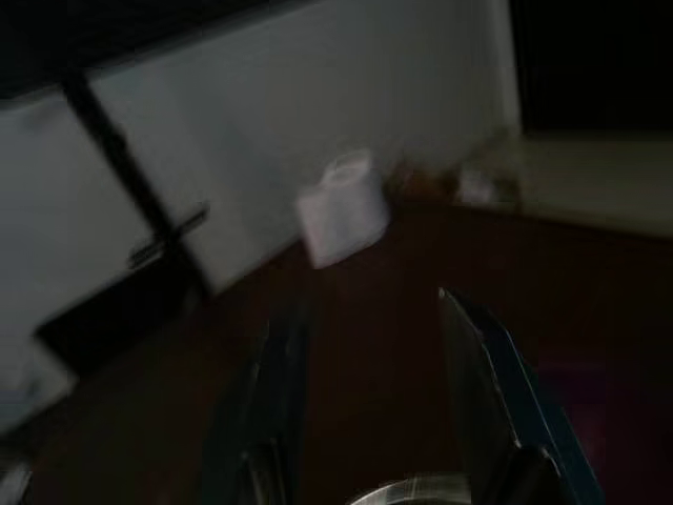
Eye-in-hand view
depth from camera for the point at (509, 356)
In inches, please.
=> Its depth is about 3.1 inches.
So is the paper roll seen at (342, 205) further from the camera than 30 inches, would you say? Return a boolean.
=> false
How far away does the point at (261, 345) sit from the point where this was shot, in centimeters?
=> It's about 9.0 centimeters away.
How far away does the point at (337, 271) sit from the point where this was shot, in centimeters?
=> It's 53.3 centimeters away.
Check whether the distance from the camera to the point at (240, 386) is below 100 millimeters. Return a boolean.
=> true
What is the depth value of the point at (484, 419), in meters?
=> Looks like 0.077 meters.
